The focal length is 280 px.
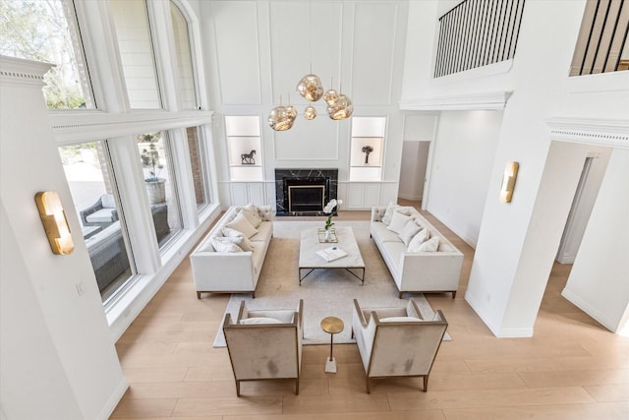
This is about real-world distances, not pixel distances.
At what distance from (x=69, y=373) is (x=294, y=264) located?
3503 mm

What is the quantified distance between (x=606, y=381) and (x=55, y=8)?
7254mm

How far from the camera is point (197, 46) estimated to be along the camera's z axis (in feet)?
22.3

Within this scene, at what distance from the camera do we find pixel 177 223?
599 centimetres

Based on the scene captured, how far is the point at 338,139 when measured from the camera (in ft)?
25.3

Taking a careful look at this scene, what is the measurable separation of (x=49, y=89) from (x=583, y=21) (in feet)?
17.4

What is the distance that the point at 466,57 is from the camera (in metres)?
4.61

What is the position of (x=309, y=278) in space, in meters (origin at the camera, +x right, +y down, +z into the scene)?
(-0.09, 1.20, 4.96)

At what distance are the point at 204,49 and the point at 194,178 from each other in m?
3.16

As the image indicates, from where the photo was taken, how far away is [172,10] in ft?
19.0

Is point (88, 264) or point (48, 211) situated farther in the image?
point (88, 264)

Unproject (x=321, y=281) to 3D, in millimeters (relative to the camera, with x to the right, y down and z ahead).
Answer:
(126, 1228, 4879)

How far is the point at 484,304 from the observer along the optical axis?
13.2 ft

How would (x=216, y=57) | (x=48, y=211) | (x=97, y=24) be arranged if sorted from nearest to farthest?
(x=48, y=211)
(x=97, y=24)
(x=216, y=57)

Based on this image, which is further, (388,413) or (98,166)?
(98,166)

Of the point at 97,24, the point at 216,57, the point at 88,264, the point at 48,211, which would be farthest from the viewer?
the point at 216,57

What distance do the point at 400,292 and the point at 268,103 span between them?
5596 mm

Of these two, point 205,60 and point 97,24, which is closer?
point 97,24

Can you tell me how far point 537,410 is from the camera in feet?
9.28

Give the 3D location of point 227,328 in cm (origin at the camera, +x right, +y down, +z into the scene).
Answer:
(-79, 106, 257)

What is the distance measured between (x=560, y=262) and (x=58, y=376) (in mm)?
7419

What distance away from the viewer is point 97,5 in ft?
10.9

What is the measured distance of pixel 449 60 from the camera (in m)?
5.20
